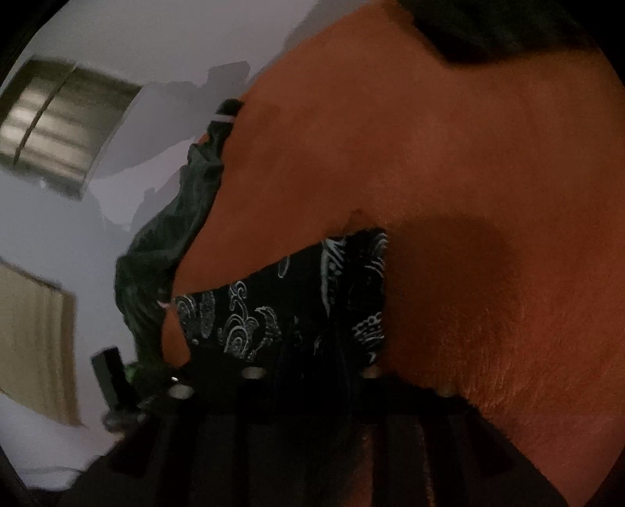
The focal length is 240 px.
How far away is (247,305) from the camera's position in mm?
185

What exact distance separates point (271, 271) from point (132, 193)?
37.68 inches

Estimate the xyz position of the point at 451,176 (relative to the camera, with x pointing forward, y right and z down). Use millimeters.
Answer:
(101, 69, -43)

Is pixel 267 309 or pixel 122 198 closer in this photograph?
pixel 267 309

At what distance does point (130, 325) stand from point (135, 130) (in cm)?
78.5

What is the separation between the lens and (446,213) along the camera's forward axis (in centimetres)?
10.1

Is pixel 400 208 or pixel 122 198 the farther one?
pixel 122 198

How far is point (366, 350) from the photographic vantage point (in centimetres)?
11.2

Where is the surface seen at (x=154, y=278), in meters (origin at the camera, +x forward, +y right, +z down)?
(0.503, -0.389, 0.040)

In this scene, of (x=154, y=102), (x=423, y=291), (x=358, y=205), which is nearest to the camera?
(x=423, y=291)

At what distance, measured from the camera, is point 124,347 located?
0.784 metres

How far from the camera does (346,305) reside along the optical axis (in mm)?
122

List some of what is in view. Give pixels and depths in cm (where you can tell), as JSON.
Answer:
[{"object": "window", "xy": [66, 128]}, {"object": "cloth", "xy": [250, 312], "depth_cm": 18.0}]

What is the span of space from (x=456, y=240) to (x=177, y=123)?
3.613ft

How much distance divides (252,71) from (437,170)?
0.793 meters

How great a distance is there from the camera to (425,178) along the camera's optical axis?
11.1 centimetres

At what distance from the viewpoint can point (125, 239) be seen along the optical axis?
2.476ft

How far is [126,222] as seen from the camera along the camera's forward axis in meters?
0.750
